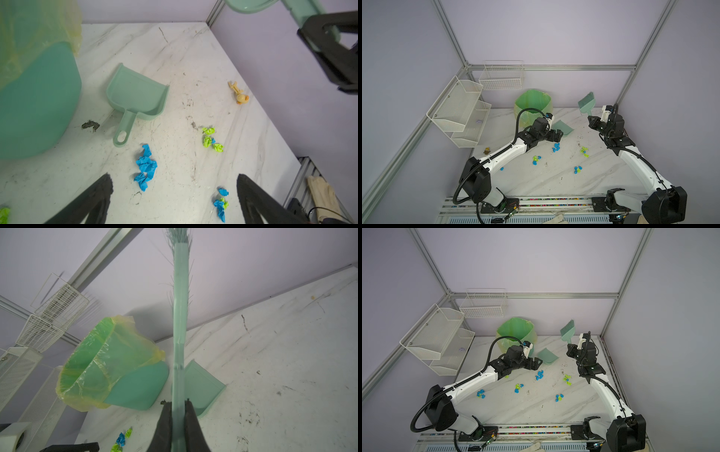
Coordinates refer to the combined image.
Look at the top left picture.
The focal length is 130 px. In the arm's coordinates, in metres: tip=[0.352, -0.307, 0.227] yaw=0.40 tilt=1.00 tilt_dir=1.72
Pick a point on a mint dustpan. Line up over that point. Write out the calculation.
Mint dustpan: at (135, 93)
Spot straight below the gripper: (140, 183)
Error right in the image ≈ -0.036 m
Error up in the image ≈ 0.198 m
Image right, in the arm's axes = (cos(yaw), sin(yaw)) = (cos(0.40), sin(0.40)) = (0.921, 0.389)
Image up, in the arm's axes = (-sin(yaw), cos(yaw)) = (-0.389, 0.921)
Move = error right × image right + error up × image up = -0.036 × (0.921, 0.389) + 0.198 × (-0.389, 0.921) = (-0.110, 0.168) m
Target = tip + move = (0.352, -0.307) + (-0.110, 0.168) = (0.242, -0.139) m
Distance to move = √((-0.110)² + 0.168²) = 0.201 m
Lined up before moving (within 0.02 m)? 0.201 ≥ 0.02, so no
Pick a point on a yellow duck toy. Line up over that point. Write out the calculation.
Yellow duck toy: at (241, 97)
Spot straight below the gripper: (140, 183)
Error right in the image ≈ 0.325 m
Error up in the image ≈ 0.249 m
Image right, in the arm's axes = (cos(yaw), sin(yaw)) = (cos(0.40), sin(0.40)) = (0.921, 0.389)
Image up, in the arm's axes = (-sin(yaw), cos(yaw)) = (-0.389, 0.921)
Move = error right × image right + error up × image up = 0.325 × (0.921, 0.389) + 0.249 × (-0.389, 0.921) = (0.202, 0.356) m
Target = tip + move = (0.352, -0.307) + (0.202, 0.356) = (0.554, 0.049) m
Distance to move = √(0.202² + 0.356²) = 0.409 m
Lined up before moving (within 0.02 m)? 0.409 ≥ 0.02, so no
